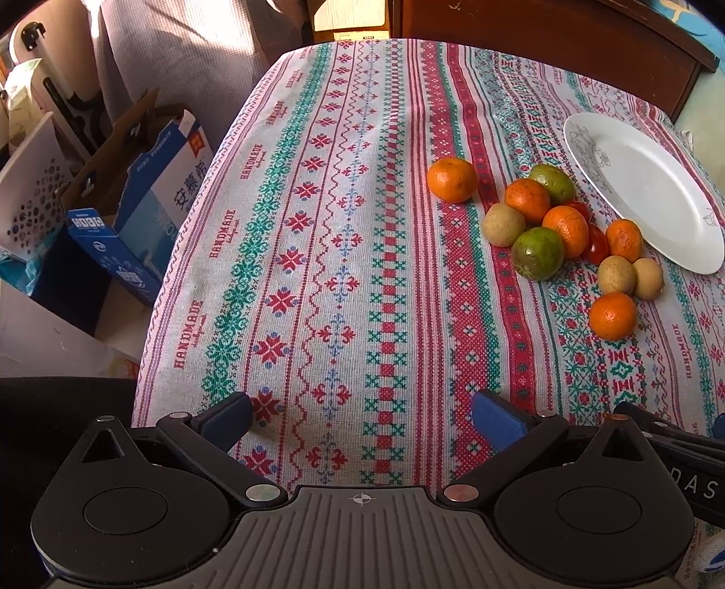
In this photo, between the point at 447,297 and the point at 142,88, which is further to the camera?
the point at 142,88

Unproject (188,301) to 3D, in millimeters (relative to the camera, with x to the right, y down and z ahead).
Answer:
(-101, -6, 176)

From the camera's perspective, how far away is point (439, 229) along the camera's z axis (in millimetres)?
199

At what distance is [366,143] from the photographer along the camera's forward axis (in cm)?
23.2

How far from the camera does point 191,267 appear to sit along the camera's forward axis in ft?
0.62

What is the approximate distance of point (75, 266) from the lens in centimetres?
46.9

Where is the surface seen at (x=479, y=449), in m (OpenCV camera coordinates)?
(0.053, 0.063, 0.141)

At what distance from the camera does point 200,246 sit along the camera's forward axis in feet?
0.64

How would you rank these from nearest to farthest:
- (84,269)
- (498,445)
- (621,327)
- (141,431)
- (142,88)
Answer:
(141,431)
(498,445)
(621,327)
(142,88)
(84,269)

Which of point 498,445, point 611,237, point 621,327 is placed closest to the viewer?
point 498,445

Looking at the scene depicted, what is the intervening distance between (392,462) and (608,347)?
139mm

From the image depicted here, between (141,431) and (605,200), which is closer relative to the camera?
(141,431)

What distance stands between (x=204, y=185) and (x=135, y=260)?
25.2 cm

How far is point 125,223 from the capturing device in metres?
0.34

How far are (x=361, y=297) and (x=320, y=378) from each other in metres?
0.05

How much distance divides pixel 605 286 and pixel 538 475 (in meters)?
0.16

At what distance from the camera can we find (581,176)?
0.23 meters

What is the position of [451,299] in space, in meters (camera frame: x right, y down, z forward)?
(0.047, -0.007, 0.178)

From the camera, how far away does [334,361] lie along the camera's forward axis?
161 millimetres

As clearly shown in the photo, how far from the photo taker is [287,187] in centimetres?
21.8

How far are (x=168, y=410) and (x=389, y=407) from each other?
111mm

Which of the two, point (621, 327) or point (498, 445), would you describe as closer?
point (498, 445)

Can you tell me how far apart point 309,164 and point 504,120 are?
18.1 centimetres
